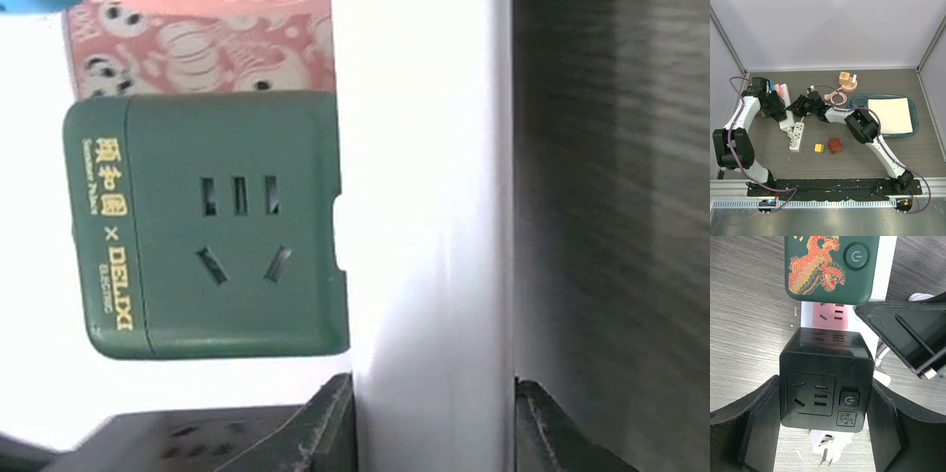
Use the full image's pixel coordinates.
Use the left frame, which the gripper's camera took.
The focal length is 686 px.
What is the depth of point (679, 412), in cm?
13.3
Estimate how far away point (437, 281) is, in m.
0.118
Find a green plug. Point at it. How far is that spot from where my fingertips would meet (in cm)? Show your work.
Where the fingertips would meet: at (442, 392), depth ≈ 14.9 cm
Green plug: at (208, 225), depth ≈ 14.6 cm
Forward = object depth - fingertip depth = 14.6 - 14.9 = -0.3 cm
Right of the fingertips ≈ -5.0 cm
Down from the fingertips ≈ -3.6 cm
Straight-line distance = √(forward² + right² + down²) = √((-0.3)² + (-5.0)² + (-3.6)²) = 6.2 cm
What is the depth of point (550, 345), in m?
0.182
